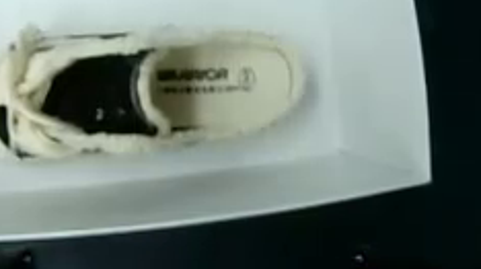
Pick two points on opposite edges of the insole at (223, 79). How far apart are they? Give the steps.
True size ~ 6.5 cm
Endpoints: (223, 44), (223, 132)
Size in pixels = 132 - 44 = 88 px
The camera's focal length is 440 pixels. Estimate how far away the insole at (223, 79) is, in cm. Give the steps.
Depth = focal length * true size / size in pixels = 440 * 6.5 / 88 = 32.5 cm
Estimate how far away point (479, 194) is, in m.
0.347
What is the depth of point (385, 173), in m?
0.237
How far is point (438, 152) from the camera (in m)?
0.347
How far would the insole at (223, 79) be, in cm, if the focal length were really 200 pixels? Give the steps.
Depth = focal length * true size / size in pixels = 200 * 6.5 / 88 = 14.8 cm
